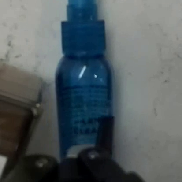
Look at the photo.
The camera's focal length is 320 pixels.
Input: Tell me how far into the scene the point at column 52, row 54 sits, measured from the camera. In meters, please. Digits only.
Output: 0.187
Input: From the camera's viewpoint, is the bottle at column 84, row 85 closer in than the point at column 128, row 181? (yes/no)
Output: No.
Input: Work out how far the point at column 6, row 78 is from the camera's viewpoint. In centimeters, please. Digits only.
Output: 14.7
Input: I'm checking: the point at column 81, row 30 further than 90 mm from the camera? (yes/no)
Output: Yes.
